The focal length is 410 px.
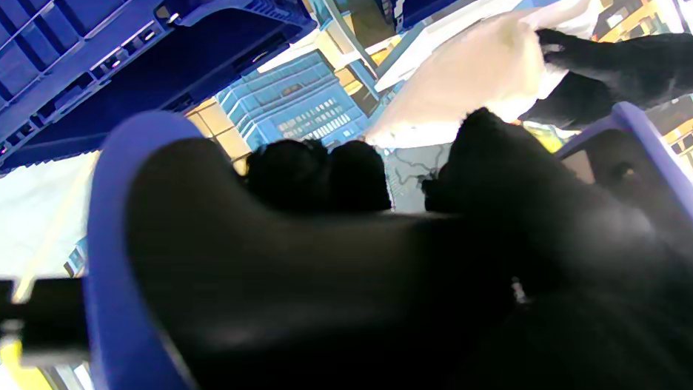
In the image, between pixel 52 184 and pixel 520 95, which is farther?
pixel 52 184

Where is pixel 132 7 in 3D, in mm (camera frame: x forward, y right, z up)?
(239, -132, 116)

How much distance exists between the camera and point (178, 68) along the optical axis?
442 millimetres

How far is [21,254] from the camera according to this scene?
42.4 centimetres

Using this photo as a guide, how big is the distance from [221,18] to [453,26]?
52.5 cm

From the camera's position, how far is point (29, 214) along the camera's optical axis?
431 mm

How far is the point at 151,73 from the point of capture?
448mm

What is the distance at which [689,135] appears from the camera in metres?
1.03

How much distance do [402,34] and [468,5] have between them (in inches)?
7.85

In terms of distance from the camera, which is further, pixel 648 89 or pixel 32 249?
pixel 32 249

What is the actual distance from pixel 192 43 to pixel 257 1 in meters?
0.18

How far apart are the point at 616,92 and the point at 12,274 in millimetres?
592

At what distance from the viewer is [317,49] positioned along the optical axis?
0.64 metres

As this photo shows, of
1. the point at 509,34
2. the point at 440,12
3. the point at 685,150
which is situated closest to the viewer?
the point at 509,34

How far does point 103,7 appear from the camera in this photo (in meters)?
0.24

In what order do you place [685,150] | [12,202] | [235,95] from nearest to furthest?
[12,202], [235,95], [685,150]

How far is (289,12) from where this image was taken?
34.5 centimetres

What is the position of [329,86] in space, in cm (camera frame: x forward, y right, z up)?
(62.9, -2.6, 17.4)

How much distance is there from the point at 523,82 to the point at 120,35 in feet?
0.90

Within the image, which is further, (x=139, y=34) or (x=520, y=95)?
(x=520, y=95)

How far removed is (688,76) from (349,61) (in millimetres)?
459

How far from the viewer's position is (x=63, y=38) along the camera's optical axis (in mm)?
254

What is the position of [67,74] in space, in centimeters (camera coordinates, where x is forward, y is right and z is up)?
(26.7, -19.1, 8.3)
